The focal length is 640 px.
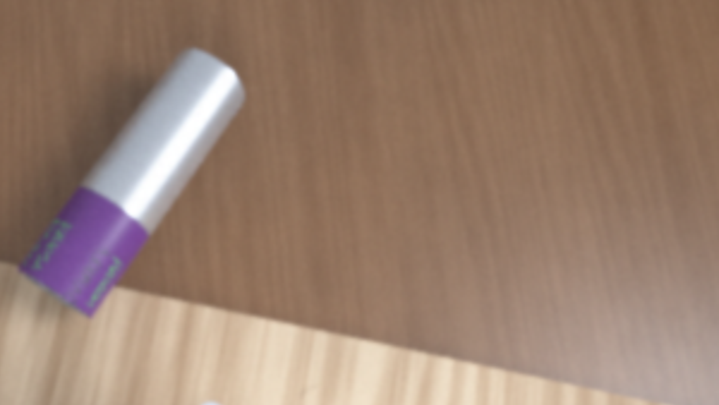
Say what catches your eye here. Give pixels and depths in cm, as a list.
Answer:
- battery (135, 183): 14.3 cm

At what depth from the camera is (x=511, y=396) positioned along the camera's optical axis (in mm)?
185

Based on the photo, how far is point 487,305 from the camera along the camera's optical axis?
0.19m

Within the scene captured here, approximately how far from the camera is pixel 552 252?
0.20m

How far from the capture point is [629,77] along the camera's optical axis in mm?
234

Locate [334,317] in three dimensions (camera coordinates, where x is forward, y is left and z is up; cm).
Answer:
(17.5, 0.8, -3.2)

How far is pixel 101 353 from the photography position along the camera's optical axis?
14.9cm

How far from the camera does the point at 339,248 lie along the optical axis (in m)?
0.18

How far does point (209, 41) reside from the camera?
185mm

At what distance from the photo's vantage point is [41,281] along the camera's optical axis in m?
0.13
